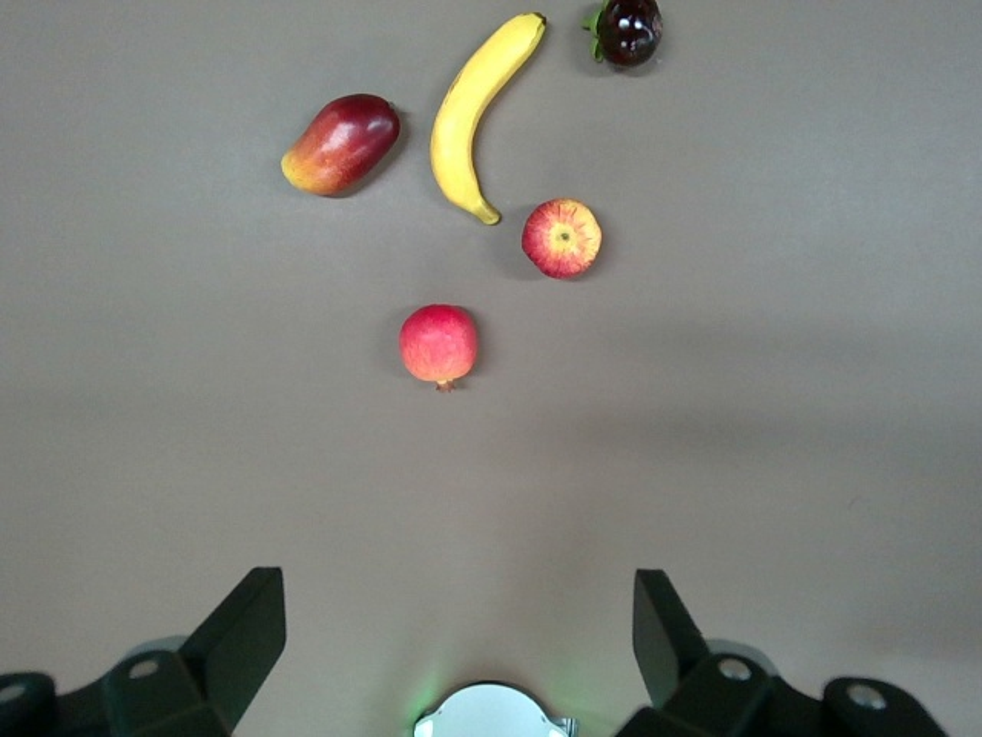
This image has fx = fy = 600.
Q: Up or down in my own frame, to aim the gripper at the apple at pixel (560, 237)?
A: up
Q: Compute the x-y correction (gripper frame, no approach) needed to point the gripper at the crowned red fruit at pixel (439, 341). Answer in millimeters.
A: 44 to the left; 58 up
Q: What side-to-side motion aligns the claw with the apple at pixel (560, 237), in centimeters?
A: 7 to the right
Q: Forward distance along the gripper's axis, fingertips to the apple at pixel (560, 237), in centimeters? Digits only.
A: 39
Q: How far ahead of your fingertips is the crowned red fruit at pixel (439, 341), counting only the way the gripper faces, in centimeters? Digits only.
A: 41
